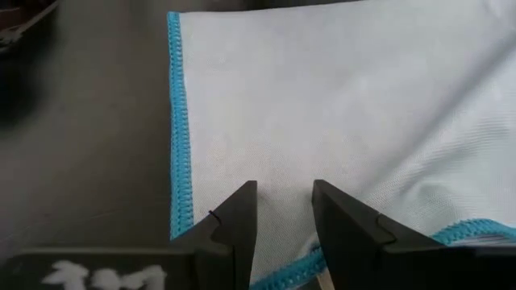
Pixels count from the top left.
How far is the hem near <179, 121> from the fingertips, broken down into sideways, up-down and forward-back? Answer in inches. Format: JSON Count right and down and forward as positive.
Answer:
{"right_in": -1.9, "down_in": -0.9, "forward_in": 1.0}
